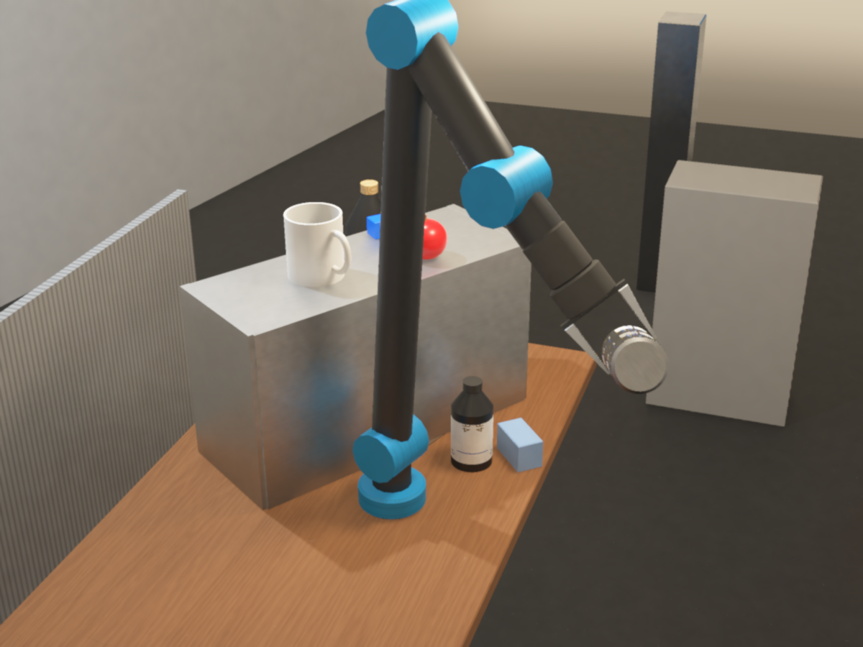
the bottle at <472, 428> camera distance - 1.8 meters
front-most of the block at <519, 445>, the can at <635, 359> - the can
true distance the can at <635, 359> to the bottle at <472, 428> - 0.5 meters
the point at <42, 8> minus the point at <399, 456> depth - 2.6 meters
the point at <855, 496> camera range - 3.4 meters
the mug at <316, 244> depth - 1.8 meters
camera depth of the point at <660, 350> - 1.4 meters
